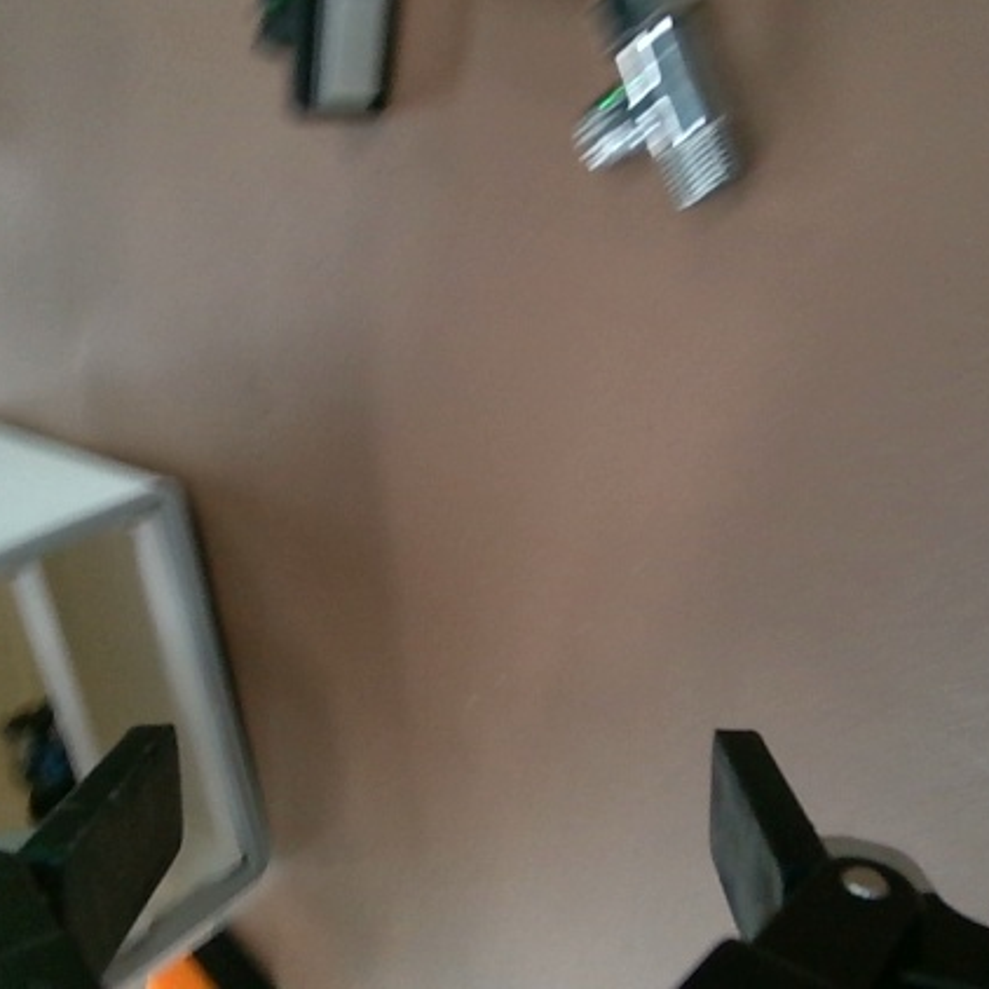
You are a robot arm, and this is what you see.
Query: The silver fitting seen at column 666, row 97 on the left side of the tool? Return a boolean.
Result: false
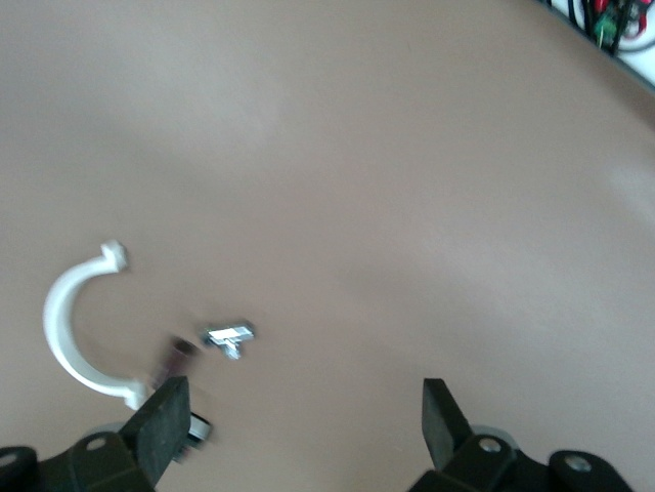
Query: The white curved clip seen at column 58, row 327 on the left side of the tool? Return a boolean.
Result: true
